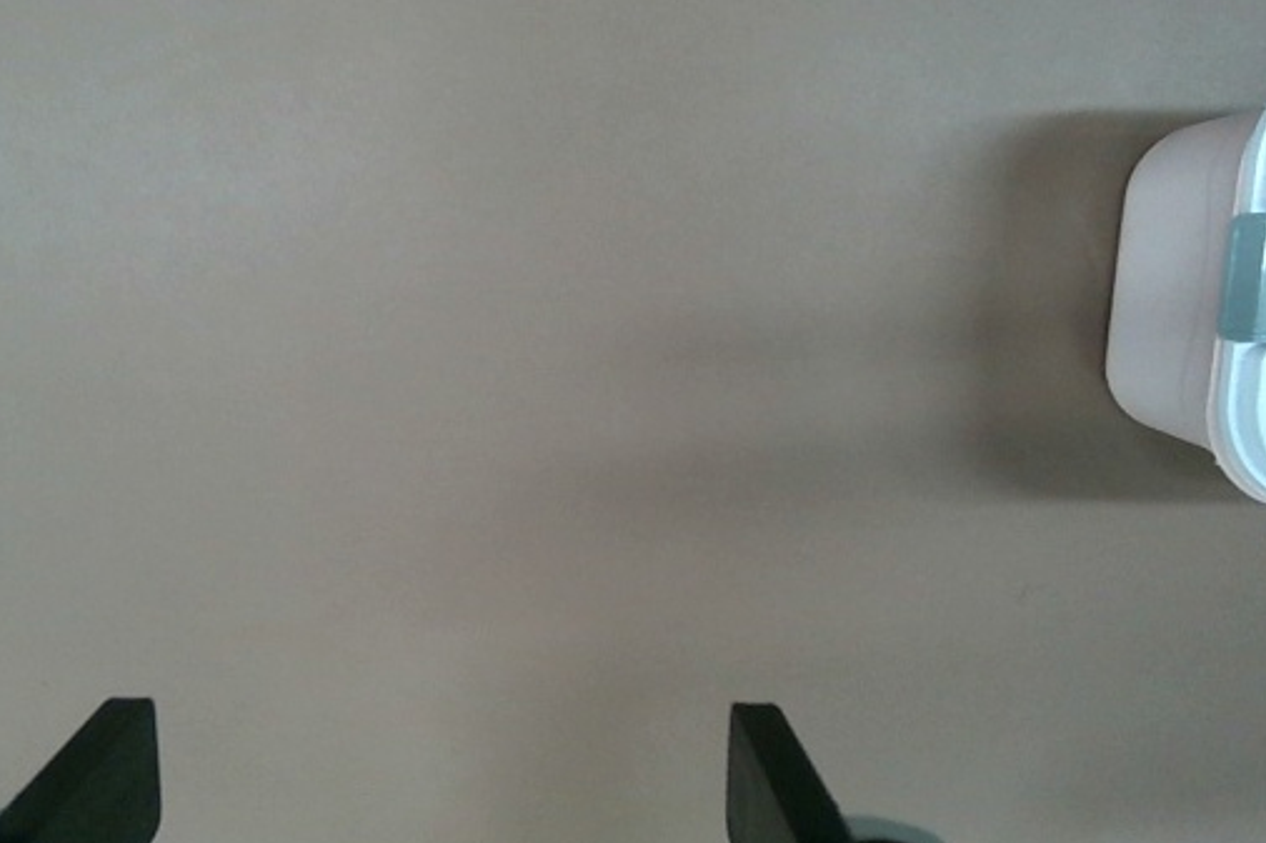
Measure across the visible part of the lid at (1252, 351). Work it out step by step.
True span: about 18.8 cm
Opposite edges: (1252, 136), (1252, 494)
Apparent span = 494 - 136 = 358 px
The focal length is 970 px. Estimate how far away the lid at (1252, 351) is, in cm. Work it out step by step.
Distance = focal length * true span / apparent span = 970 * 18.8 / 358 = 50.9 cm
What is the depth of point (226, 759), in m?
0.683
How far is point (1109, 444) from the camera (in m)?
0.662
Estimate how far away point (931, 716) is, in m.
0.691
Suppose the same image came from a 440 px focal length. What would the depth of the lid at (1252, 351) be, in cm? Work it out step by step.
Distance = focal length * true span / apparent span = 440 * 18.8 / 358 = 23.1 cm
